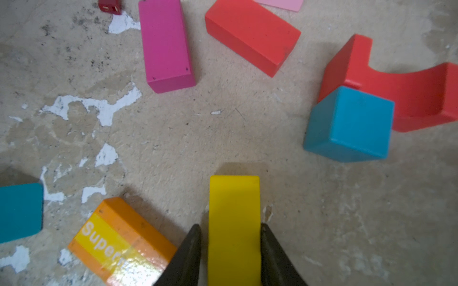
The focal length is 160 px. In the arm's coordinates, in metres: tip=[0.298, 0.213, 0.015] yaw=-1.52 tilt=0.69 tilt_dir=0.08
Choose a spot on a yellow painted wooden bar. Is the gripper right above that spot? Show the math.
Yellow painted wooden bar: at (234, 197)
Going straight down, the gripper lands at: (226, 234)
Offset right in the picture ≈ 0.004 m
Offset up in the picture ≈ 0.020 m
Picture right, in the arm's axes = (cos(yaw), sin(yaw)) = (cos(-1.52), sin(-1.52)) = (0.051, -0.999)
Picture up, in the arm's axes = (-sin(yaw), cos(yaw)) = (0.999, 0.051)
Move = offset right * picture right + offset up * picture up = 0.004 * (0.051, -0.999) + 0.020 * (0.999, 0.051) = (0.020, -0.003) m
Target = tip + move = (0.298, 0.213) + (0.020, -0.003) = (0.318, 0.210) m
Distance to move = sqrt(0.020^2 + (-0.003)^2) = 0.02022 m
Lined up (within 0.02 m)? 0.02022 >= 0.02, so no
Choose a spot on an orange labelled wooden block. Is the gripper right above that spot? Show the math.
Orange labelled wooden block: at (119, 237)
Going straight down, the gripper lands at: (226, 234)
Offset right in the picture ≈ -0.057 m
Offset up in the picture ≈ 0.002 m
Picture right, in the arm's axes = (cos(yaw), sin(yaw)) = (cos(-1.52), sin(-1.52)) = (0.051, -0.999)
Picture up, in the arm's axes = (-sin(yaw), cos(yaw)) = (0.999, 0.051)
Move = offset right * picture right + offset up * picture up = -0.057 * (0.051, -0.999) + 0.002 * (0.999, 0.051) = (-0.001, 0.057) m
Target = tip + move = (0.298, 0.213) + (-0.001, 0.057) = (0.297, 0.270) m
Distance to move = sqrt((-0.001)^2 + 0.057^2) = 0.057 m
Lined up (within 0.02 m)? 0.057 >= 0.02, so no
